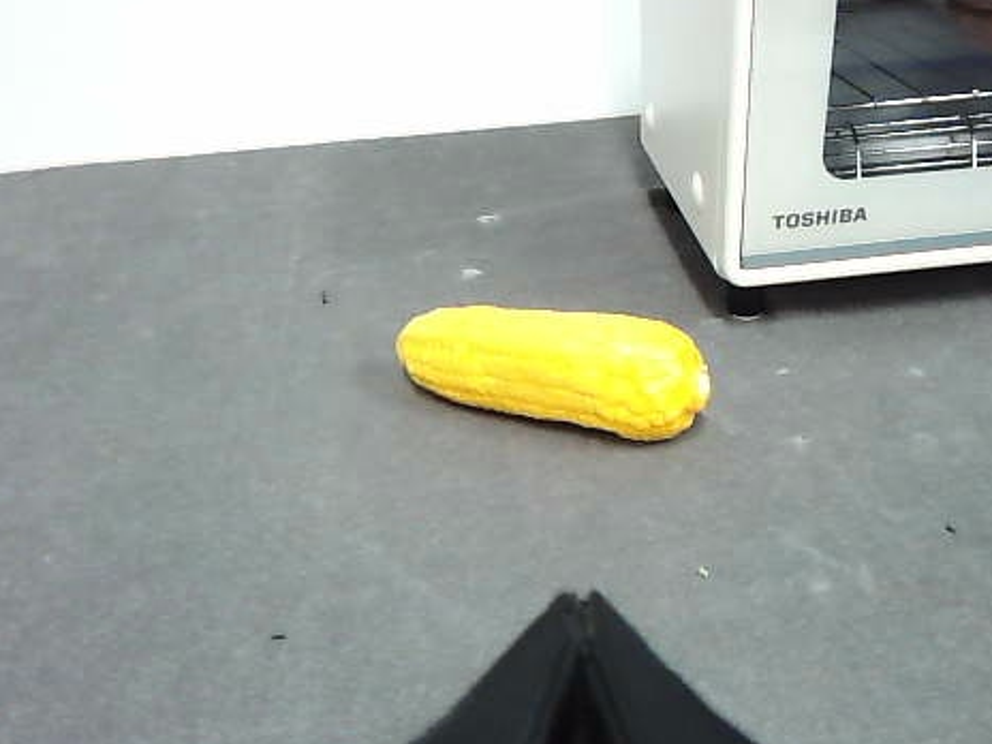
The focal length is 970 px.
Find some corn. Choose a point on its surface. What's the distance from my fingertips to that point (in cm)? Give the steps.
Where the fingertips would meet: at (586, 661), depth ≈ 12.3 cm
Corn: at (627, 375), depth ≈ 35.1 cm
Forward = object depth - fingertip depth = 35.1 - 12.3 = 22.8 cm
Right of the fingertips ≈ 1.7 cm
Down from the fingertips ≈ -4.9 cm
Distance = √(forward² + right² + down²) = √(22.8² + 1.7² + (-4.9)²) = 23.4 cm
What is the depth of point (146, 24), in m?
0.652
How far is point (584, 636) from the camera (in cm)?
11.4
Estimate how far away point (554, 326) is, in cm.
37.0
